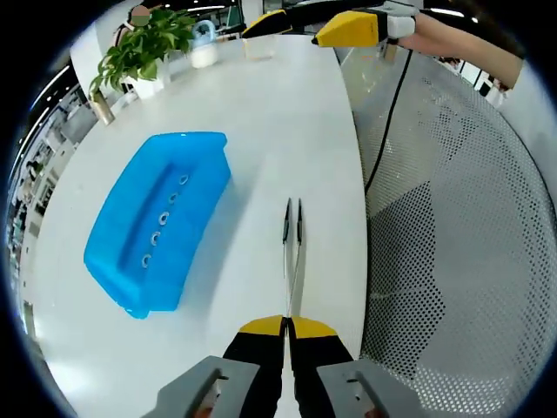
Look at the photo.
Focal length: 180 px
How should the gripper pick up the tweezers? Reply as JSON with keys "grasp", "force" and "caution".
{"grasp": "close across both arms, side to side", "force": "light", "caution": "avoid bending the thin tips or pressing into the table"}
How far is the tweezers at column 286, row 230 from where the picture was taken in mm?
162 mm
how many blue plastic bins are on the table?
Just one
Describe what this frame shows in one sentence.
A fisheye view of a white table where a black, yellow and grey gripper points at a pair of tweezers, with a blue plastic bin to the left, a potted plant at the back and another yellow and black tool at the top right.
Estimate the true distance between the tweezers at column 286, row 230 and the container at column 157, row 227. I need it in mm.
144 mm
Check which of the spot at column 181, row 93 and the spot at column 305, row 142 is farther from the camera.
the spot at column 181, row 93
